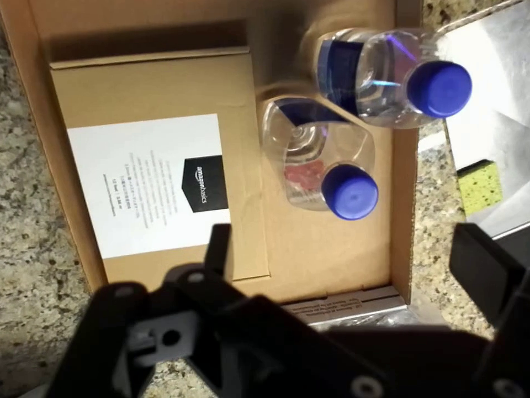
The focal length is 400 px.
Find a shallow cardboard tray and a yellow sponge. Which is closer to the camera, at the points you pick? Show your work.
Shallow cardboard tray: pixel (402, 220), depth ≈ 43.2 cm
Yellow sponge: pixel (478, 188), depth ≈ 61.7 cm
Compare the depths: 43.2 < 61.7
Closer: shallow cardboard tray
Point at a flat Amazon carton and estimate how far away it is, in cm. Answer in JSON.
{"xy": [244, 138], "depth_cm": 36.8}
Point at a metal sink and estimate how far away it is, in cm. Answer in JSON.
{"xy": [521, 110], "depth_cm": 60.2}
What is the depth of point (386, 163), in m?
0.426
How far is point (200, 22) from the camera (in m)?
0.351
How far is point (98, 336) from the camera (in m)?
0.091
